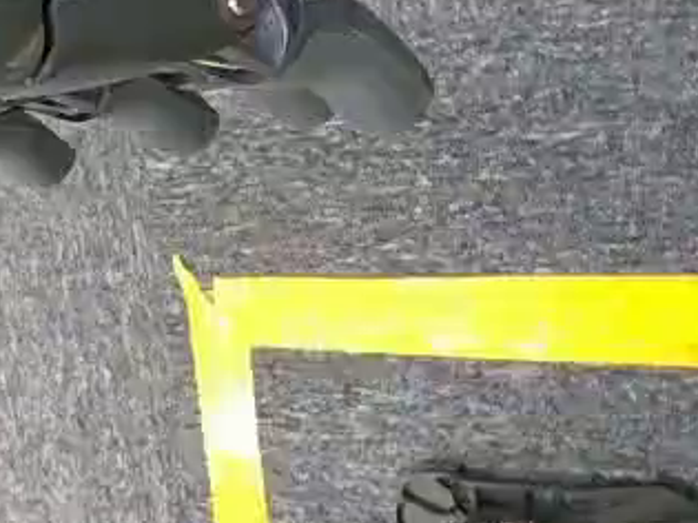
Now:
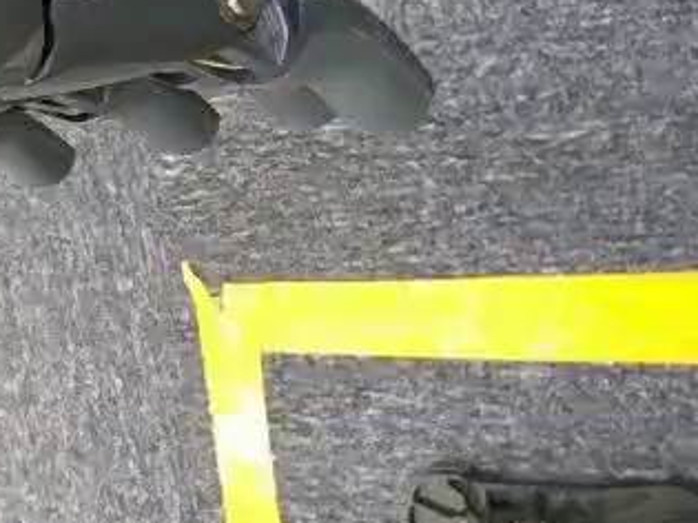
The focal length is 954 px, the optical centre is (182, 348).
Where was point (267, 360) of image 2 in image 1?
[257, 354]
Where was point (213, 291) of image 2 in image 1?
[204, 285]
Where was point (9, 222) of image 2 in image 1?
out of view
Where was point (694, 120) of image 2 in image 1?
[689, 124]
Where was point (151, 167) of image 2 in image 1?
[143, 160]
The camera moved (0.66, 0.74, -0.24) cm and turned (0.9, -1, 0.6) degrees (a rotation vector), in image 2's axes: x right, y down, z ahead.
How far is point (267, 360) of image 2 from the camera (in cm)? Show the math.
In image 1: (257, 354)
Lens distortion: small
Without the rotation = (257, 354) rotated by (-0.9, 1, -0.6) degrees = (274, 368)
Shift in y = 368 - 360 = 8 px, too small to triangulate
Depth ~ 83.4 cm
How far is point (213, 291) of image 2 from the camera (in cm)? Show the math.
In image 1: (204, 285)
Lens distortion: small
Without the rotation = (204, 285) rotated by (-0.9, 1, -0.6) degrees = (220, 300)
Shift in y = 300 - 291 = 9 px, too small to triangulate
Depth ~ 85.3 cm
